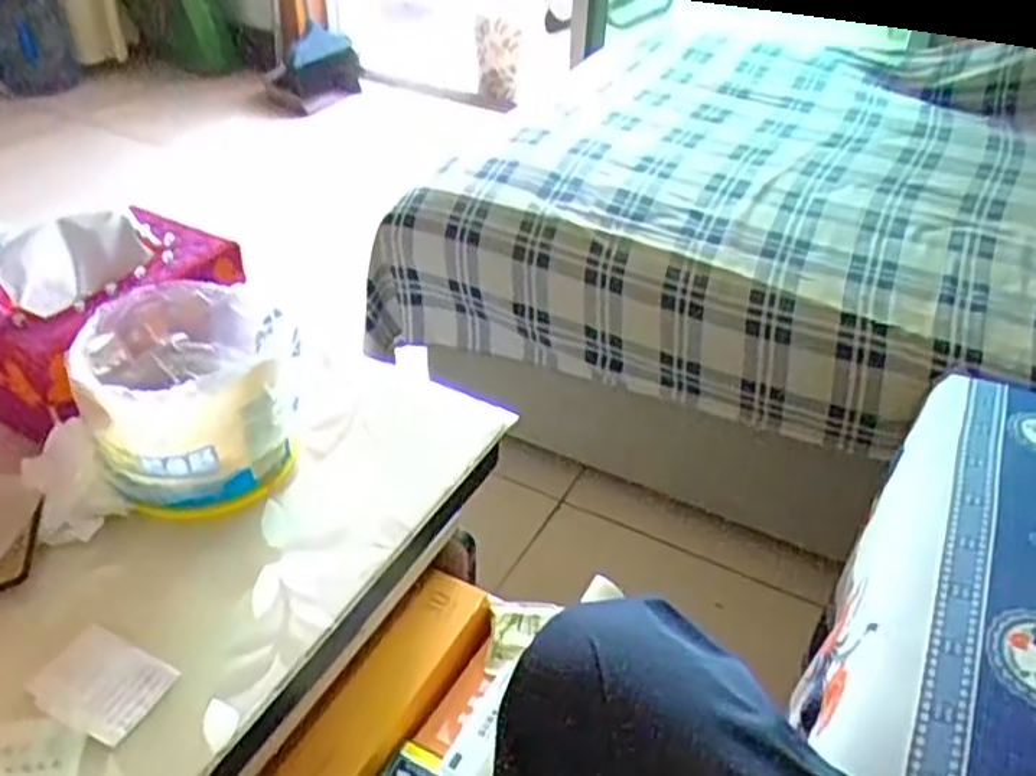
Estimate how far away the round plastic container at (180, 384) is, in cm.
65.6
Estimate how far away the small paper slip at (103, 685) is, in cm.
52.8
